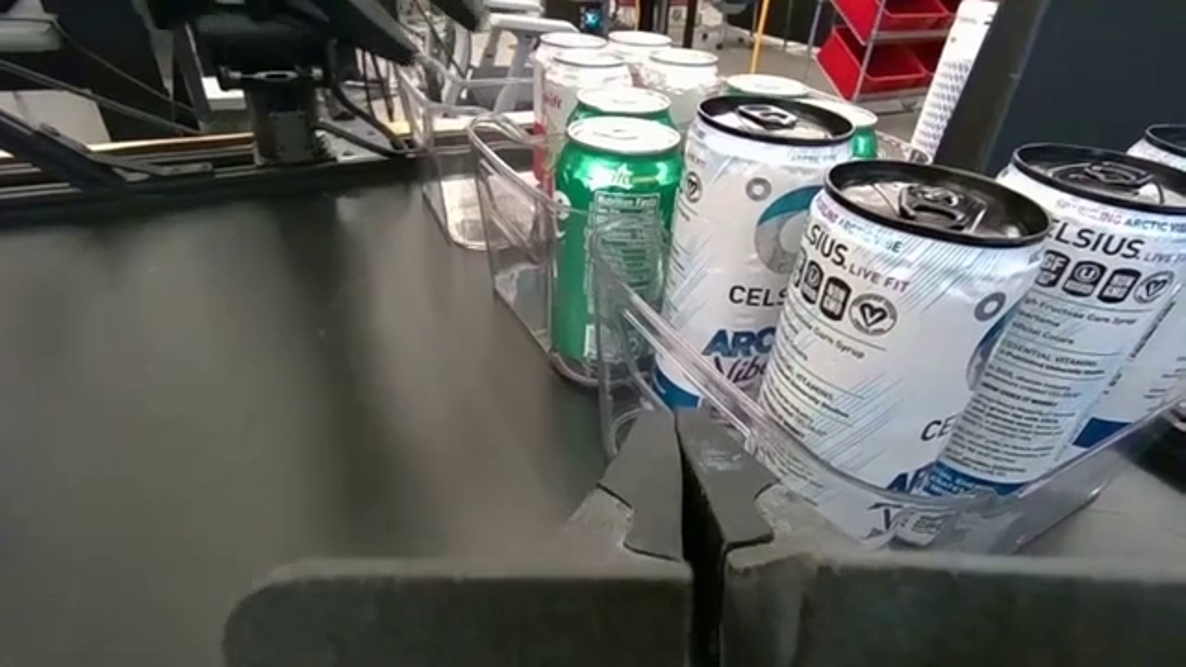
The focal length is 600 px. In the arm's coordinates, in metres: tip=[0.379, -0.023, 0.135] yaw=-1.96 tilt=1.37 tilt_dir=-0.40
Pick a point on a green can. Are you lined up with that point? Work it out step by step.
Green can: pixel (619, 167)
Going straight down, the gripper lands: below the picture
Error right in the picture ≈ -0.001 m
Error up in the picture ≈ 0.182 m
Picture right, in the arm's axes = (cos(yaw), sin(yaw)) = (cos(-1.96), sin(-1.96)) = (-0.379, -0.925)
Picture up, in the arm's axes = (-sin(yaw), cos(yaw)) = (0.925, -0.379)
Move = error right × picture right + error up × picture up = -0.001 × (-0.379, -0.925) + 0.182 × (0.925, -0.379) = (0.169, -0.068) m
Target = tip + move = (0.379, -0.023) + (0.169, -0.068) = (0.548, -0.091) m
Length of the move = √(0.169² + (-0.068)²) = 0.182 m
Lined up (within 0.02 m)? 0.182 ≥ 0.02, so no
